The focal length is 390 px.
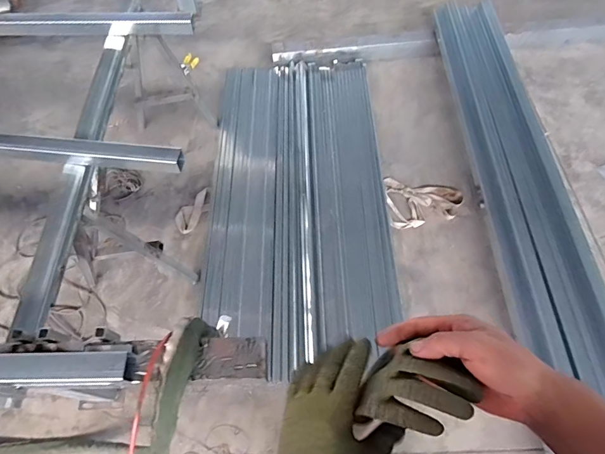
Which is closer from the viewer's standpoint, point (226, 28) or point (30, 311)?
point (30, 311)

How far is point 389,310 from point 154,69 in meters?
1.73

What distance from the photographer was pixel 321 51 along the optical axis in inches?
83.63

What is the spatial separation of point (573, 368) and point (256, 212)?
1.29m

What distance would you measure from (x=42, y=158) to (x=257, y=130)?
1.10 meters

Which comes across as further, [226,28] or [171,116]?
[226,28]

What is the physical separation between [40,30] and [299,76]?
1342 millimetres

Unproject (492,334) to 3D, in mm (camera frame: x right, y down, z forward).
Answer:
(190, 108, 398)

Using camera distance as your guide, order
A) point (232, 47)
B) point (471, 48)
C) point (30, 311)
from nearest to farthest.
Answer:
point (30, 311) → point (471, 48) → point (232, 47)

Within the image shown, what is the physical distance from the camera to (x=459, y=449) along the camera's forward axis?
4.462 feet

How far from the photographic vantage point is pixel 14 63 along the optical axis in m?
2.13

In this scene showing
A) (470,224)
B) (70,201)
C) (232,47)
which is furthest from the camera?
(232,47)

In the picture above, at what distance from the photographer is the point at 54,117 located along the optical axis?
6.657 feet

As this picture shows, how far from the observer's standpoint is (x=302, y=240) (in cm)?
167.7

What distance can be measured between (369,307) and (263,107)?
118.9 centimetres

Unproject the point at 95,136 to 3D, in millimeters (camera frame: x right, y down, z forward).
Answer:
(-596, -261, 1081)

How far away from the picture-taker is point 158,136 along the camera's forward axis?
1.98 metres

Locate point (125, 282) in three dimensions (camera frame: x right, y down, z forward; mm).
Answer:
(-764, 239, 1619)

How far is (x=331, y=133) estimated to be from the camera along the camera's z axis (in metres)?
1.97

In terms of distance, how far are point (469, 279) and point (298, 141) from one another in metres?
1.01

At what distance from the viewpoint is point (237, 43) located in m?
2.38

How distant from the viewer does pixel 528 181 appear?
1.62m

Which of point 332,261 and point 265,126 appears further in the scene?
point 265,126
